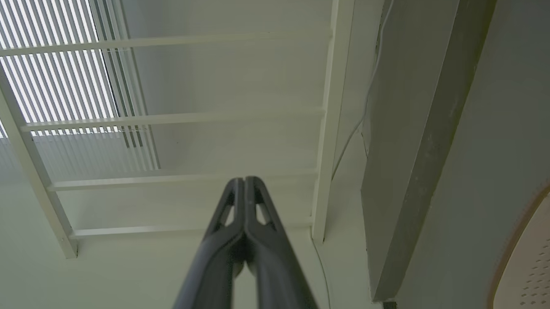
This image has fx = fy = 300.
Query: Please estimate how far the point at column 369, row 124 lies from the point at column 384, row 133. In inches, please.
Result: roughly 4.4 inches
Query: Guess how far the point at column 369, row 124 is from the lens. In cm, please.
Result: roughly 100.4 centimetres
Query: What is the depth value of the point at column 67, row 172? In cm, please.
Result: roughly 92.6 centimetres
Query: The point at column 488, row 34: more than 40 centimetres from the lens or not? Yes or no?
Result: yes
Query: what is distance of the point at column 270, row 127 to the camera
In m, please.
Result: roughly 0.980 metres
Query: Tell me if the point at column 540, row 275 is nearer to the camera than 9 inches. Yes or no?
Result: no
